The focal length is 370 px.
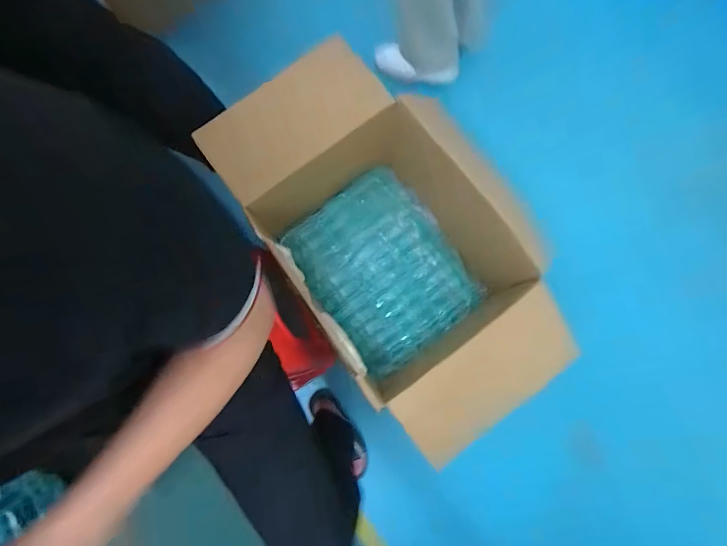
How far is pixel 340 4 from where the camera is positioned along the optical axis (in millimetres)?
1269

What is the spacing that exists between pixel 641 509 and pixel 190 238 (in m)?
1.648

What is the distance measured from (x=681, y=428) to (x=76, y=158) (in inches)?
79.63

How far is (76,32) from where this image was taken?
640 mm

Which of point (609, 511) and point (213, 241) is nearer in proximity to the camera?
point (213, 241)

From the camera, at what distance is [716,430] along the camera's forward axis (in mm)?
1326

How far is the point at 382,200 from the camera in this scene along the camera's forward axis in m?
1.018

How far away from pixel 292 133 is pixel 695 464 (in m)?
1.667

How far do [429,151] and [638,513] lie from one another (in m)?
1.357

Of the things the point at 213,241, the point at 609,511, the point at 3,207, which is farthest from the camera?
the point at 609,511

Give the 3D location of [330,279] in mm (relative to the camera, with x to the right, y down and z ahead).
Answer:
(-90, 18, 1001)

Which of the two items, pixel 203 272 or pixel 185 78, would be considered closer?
pixel 185 78

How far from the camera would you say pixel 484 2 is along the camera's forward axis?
1301 millimetres

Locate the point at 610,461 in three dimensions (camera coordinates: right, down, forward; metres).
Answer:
(0.921, 0.701, 1.384)

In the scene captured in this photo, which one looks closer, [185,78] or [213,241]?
[185,78]

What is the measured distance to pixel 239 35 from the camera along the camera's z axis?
1303mm

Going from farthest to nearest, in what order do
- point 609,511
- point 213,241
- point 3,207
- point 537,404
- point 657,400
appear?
point 537,404 > point 657,400 > point 609,511 > point 213,241 > point 3,207

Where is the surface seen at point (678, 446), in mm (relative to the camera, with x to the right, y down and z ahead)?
(1122, 617, 1324)

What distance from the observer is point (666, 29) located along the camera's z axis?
55.82 inches

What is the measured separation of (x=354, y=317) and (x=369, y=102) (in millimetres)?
525

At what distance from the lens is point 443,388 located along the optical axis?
0.994m

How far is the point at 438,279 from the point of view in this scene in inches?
40.29

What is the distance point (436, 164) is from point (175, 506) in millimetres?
1721
